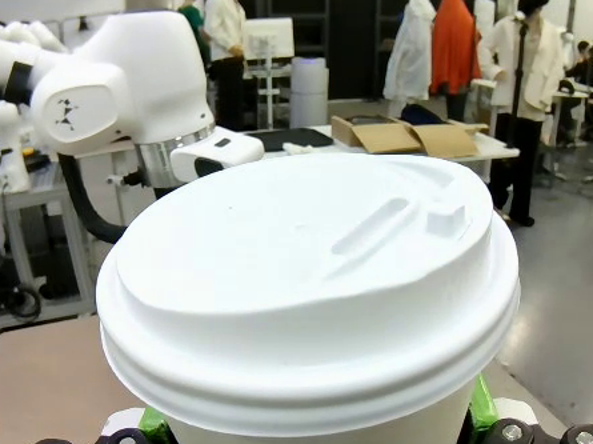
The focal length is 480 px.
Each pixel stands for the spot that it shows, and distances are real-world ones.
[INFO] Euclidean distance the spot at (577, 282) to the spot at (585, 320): 0.42 m
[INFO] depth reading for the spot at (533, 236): 3.26 m
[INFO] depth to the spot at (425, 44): 3.37 m
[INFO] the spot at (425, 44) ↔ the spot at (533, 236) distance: 1.61 m
